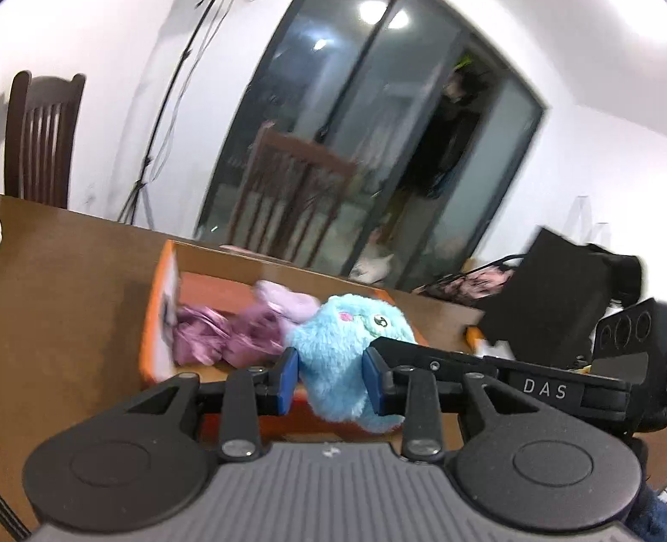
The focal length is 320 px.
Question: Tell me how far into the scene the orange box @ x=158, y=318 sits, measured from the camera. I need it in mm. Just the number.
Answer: 245

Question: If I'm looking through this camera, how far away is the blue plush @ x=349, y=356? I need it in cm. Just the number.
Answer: 14.6

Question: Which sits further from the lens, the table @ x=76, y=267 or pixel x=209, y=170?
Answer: pixel x=209, y=170

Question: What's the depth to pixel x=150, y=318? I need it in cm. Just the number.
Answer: 23.0

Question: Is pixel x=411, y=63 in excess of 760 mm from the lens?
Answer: Yes.

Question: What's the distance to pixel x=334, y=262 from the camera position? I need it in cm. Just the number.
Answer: 244.4

